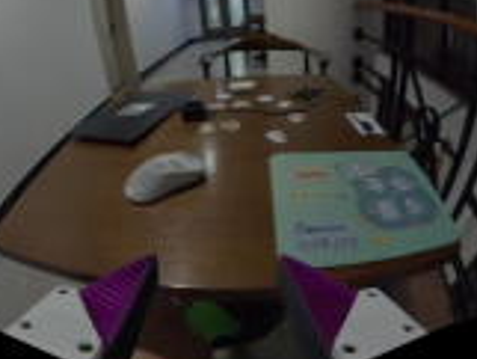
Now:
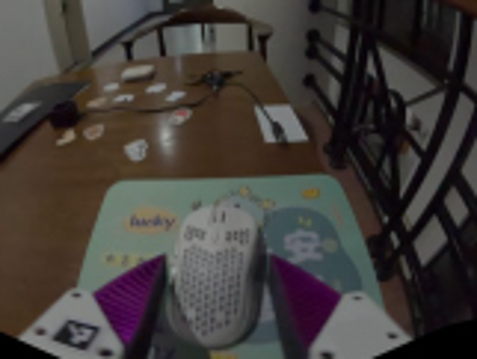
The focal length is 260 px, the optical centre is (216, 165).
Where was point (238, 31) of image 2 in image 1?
[294, 57]
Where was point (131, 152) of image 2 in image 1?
[273, 138]
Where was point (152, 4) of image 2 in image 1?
[192, 30]
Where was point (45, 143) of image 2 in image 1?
[180, 133]
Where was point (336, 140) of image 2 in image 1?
hidden
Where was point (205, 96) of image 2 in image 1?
[308, 105]
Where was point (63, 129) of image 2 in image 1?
[196, 122]
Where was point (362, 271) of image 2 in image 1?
[434, 197]
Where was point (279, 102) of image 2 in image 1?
[359, 110]
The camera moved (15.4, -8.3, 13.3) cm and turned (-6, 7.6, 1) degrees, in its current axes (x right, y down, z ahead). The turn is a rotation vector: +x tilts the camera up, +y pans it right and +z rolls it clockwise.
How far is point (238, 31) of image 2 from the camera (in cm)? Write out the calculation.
In image 1: (294, 57)
Lens distortion: too large to triangulate
Depth ≈ 153.8 cm
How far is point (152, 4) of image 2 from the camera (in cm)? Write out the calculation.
In image 1: (192, 30)
Lens distortion: too large to triangulate
Depth ≈ 575.2 cm
